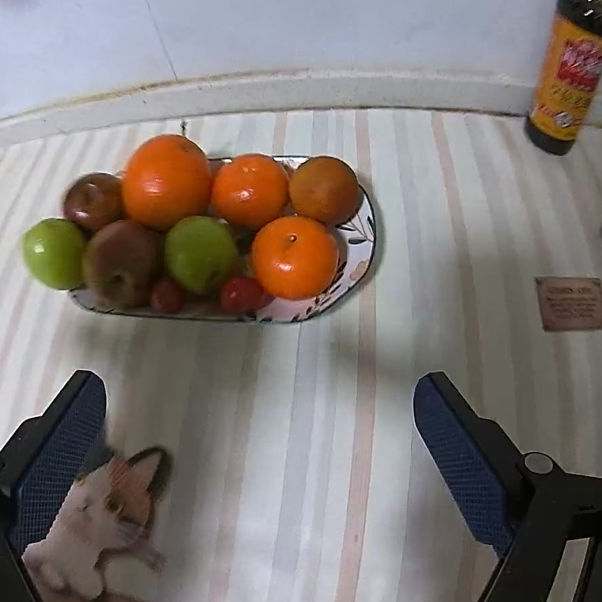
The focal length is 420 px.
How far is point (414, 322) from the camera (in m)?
0.30
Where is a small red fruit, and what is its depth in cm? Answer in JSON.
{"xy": [240, 294], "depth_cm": 29.0}
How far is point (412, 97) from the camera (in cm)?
40.1
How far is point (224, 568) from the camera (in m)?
0.23
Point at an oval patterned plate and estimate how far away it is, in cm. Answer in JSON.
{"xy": [356, 237], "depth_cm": 32.1}
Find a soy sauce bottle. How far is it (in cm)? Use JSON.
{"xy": [580, 69], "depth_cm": 25.8}
